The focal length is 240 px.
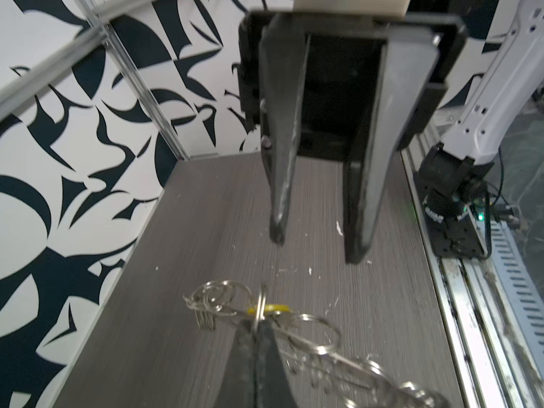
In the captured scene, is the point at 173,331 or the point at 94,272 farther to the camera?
the point at 94,272

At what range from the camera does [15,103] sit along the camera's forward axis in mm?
419

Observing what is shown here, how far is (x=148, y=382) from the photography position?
0.45 metres

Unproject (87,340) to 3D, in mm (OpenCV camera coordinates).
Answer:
(-426, 294, 535)

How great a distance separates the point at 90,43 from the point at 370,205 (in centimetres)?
79.3

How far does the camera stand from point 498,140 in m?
0.37

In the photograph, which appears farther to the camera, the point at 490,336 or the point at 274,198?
the point at 490,336

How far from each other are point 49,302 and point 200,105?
0.62 meters

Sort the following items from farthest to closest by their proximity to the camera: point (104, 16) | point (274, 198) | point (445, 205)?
point (104, 16) > point (445, 205) > point (274, 198)

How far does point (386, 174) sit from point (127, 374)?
0.60 meters

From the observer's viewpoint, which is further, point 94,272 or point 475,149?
point 94,272

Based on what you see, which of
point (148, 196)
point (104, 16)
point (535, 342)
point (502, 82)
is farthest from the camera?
point (148, 196)

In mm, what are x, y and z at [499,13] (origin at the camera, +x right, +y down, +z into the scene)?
(467, -370, 531)

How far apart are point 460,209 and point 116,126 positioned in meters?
0.84

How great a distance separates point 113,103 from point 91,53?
12.1 cm

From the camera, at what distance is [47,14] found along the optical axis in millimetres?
494

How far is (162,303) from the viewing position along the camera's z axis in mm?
546

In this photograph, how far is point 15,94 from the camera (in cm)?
42.1

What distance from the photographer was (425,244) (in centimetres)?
49.1

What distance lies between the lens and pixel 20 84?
42.7 cm

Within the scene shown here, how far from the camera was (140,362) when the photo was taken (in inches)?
18.88

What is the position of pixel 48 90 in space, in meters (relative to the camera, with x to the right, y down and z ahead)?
(-0.503, -0.239, 0.499)

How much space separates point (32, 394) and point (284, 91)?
73.1 cm
